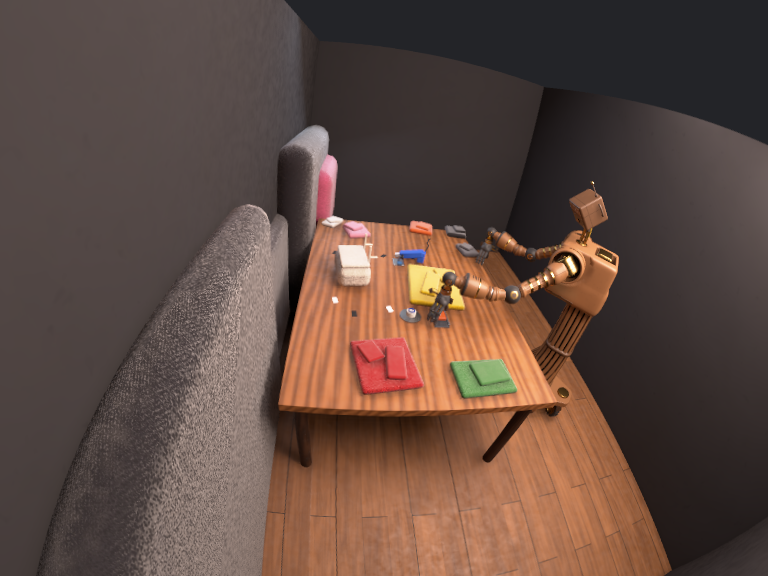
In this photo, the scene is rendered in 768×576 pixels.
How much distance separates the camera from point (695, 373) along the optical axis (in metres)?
1.388

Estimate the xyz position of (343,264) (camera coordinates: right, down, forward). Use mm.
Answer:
(-234, -136, 1879)

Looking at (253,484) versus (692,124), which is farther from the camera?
(692,124)

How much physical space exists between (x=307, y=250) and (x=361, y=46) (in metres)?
2.386

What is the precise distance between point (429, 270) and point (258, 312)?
1261 millimetres

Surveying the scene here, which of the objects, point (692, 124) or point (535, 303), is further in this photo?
point (535, 303)

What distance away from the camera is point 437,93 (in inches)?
127.49

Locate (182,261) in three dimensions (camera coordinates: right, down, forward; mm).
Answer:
(-616, -81, 871)

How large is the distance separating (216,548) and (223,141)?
136.0cm

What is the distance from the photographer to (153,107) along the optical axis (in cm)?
56.0

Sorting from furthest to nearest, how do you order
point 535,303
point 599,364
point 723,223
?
point 535,303, point 599,364, point 723,223

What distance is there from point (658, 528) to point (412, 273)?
2.666 meters

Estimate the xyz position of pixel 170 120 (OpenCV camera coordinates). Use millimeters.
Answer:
(-560, -439, 653)

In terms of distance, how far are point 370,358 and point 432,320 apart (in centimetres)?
45.1

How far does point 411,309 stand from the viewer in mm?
1799

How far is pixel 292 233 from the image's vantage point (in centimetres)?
231.1

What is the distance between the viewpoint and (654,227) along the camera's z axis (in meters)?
1.842

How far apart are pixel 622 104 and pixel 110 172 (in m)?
3.353

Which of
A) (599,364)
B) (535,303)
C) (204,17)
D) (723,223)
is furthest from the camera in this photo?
(535,303)

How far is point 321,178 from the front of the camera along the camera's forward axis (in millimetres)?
2601

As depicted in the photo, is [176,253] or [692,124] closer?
[176,253]

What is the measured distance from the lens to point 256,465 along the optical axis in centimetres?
120.5

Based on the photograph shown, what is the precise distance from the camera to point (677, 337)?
158.8 cm
